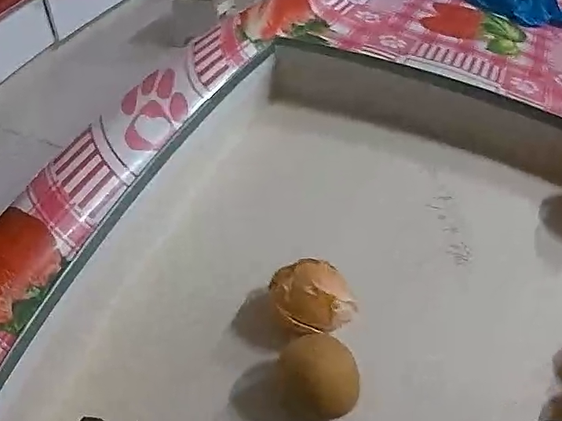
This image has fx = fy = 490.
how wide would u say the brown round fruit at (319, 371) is 28 mm
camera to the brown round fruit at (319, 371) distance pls 142 mm
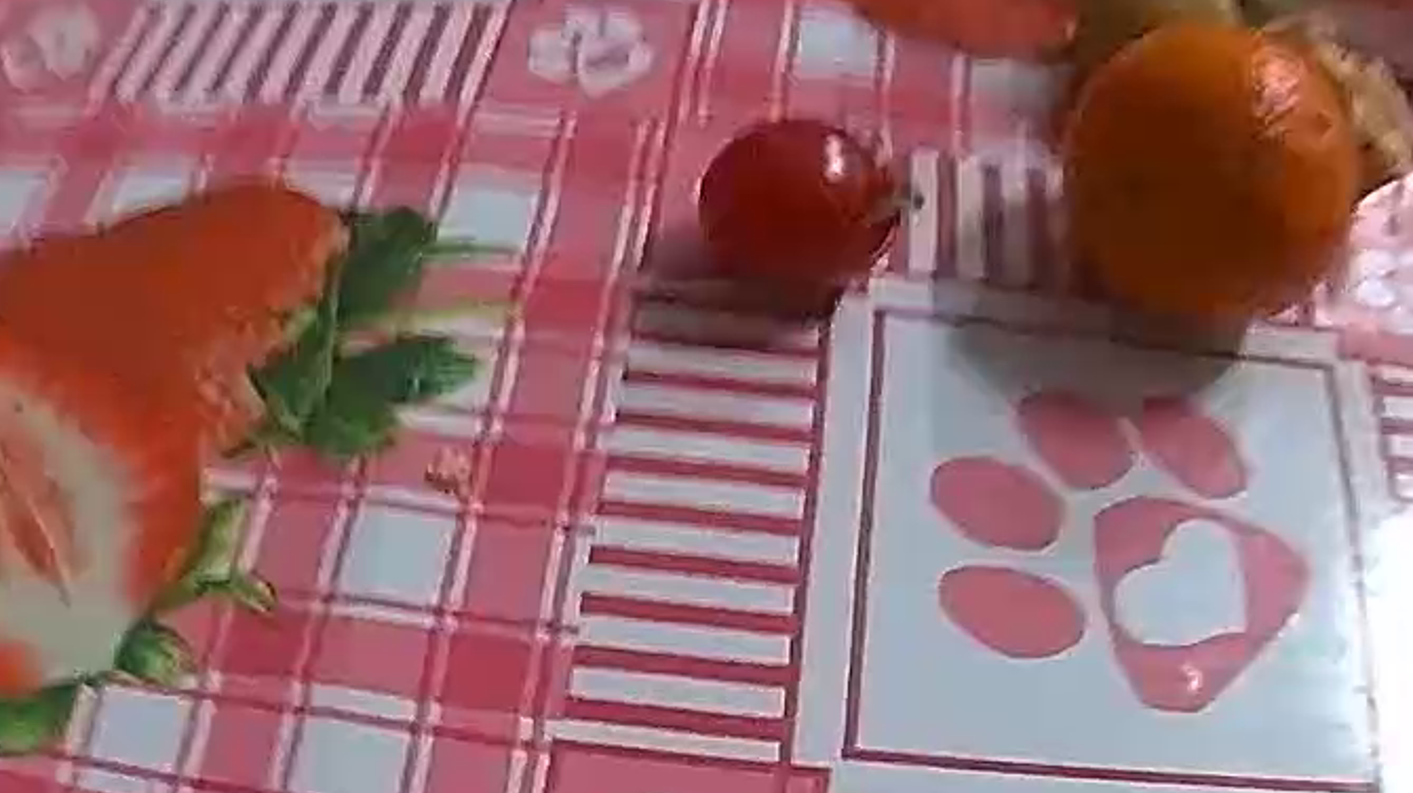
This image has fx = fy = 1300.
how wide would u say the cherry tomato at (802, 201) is 25 mm
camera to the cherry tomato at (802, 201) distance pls 157 mm
